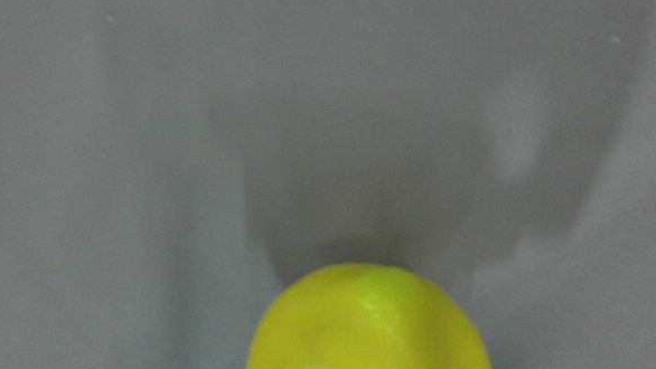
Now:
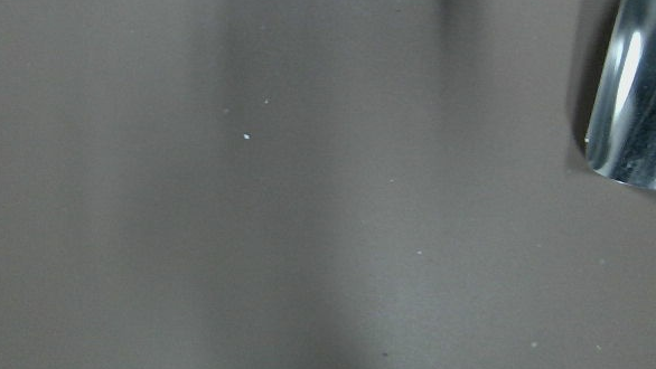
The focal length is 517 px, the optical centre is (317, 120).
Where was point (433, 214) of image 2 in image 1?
out of view
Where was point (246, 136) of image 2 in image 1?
out of view
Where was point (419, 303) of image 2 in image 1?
out of view
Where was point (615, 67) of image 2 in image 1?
out of view
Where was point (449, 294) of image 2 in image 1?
out of view
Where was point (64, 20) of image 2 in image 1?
out of view
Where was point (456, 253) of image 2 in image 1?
out of view
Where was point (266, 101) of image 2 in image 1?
out of view
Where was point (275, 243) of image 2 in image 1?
out of view
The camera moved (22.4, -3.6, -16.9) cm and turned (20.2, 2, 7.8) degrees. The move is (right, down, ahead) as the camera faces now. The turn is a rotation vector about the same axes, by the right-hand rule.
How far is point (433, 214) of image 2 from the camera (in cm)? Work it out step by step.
Same point in image 1: out of view, so can't triangulate
Depth by eye ≈ 29.3 cm
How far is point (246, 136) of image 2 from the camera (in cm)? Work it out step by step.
Same point in image 1: out of view, so can't triangulate
Depth by eye ≈ 29.9 cm
